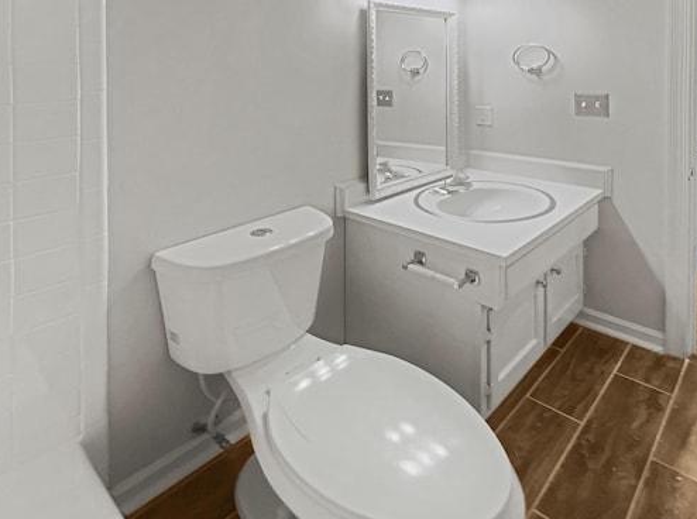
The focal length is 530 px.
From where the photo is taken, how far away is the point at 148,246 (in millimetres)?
1400

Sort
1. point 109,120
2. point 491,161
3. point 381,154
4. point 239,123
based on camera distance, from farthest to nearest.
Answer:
point 491,161 > point 381,154 > point 239,123 > point 109,120

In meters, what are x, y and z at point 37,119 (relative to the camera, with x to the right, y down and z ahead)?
(-0.62, -0.28, 1.07)

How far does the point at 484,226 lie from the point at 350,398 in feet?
2.50

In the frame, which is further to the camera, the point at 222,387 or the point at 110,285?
the point at 222,387

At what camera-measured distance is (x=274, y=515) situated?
1.48 m

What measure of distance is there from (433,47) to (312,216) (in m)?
1.05

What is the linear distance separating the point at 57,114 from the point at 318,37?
0.90 meters

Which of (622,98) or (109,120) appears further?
(622,98)

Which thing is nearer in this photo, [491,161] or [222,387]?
[222,387]

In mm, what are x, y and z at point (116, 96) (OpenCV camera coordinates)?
(-550, -386, 1264)

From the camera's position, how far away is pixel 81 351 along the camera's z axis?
120 centimetres

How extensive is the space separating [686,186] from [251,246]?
1.69 metres

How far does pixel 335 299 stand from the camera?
2008 mm

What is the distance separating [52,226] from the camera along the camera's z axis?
112 centimetres

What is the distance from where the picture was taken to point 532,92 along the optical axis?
2307 millimetres

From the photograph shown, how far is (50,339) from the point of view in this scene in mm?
1148

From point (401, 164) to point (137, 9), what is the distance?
3.71 feet

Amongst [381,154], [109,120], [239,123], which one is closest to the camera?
[109,120]

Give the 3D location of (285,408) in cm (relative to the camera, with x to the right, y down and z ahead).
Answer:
(-15, 36, 126)

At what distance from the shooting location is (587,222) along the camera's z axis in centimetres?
211

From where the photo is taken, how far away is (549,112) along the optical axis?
2.28 m

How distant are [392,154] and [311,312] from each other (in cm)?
81
